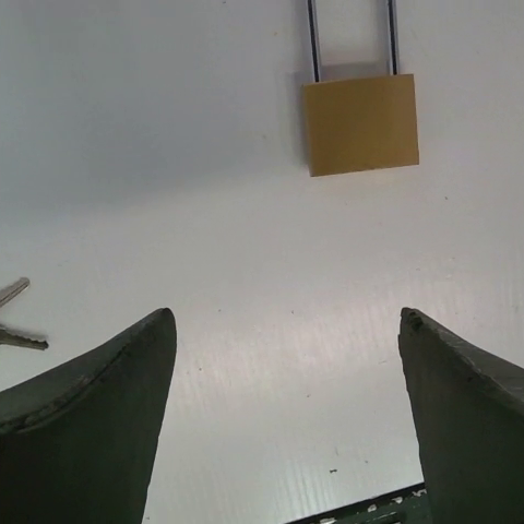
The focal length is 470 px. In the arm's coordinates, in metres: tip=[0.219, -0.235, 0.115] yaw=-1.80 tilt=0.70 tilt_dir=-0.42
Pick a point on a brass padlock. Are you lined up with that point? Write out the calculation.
Brass padlock: pixel (361, 114)
Spot straight below the gripper: (256, 259)
Gap right in the picture ≈ 0.053 m
Gap up in the picture ≈ 0.074 m
Picture right, in the arm's axes = (cos(yaw), sin(yaw)) = (cos(-1.80), sin(-1.80)) = (-0.227, -0.974)
Picture up, in the arm's axes = (-sin(yaw), cos(yaw)) = (0.974, -0.227)
Move = gap right × picture right + gap up × picture up = 0.053 × (-0.227, -0.974) + 0.074 × (0.974, -0.227) = (0.060, -0.068) m
New position = tip + move = (0.219, -0.235) + (0.060, -0.068) = (0.279, -0.303) m
Length of the move = √(0.060² + (-0.068)²) = 0.091 m
Lined up (within 0.02 m)? 0.091 ≥ 0.02, so no
